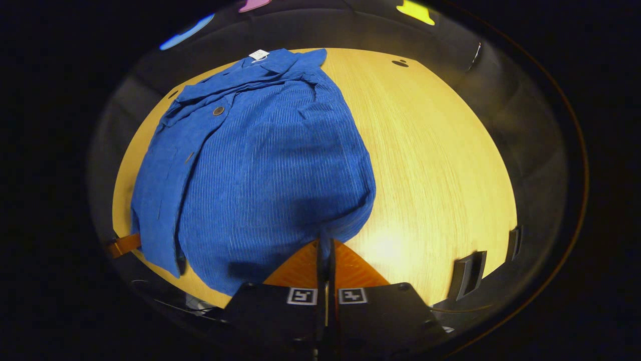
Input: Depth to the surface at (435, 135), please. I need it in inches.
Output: The depth is 7.6 in.
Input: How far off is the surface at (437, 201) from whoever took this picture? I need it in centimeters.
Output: Approximately 15.3 cm.
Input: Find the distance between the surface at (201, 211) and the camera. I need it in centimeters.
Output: 14.1 cm or so.
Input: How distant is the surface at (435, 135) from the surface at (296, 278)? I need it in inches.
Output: About 10.6 in, straight-line.
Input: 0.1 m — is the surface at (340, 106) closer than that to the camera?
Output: no
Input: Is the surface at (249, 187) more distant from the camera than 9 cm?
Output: yes
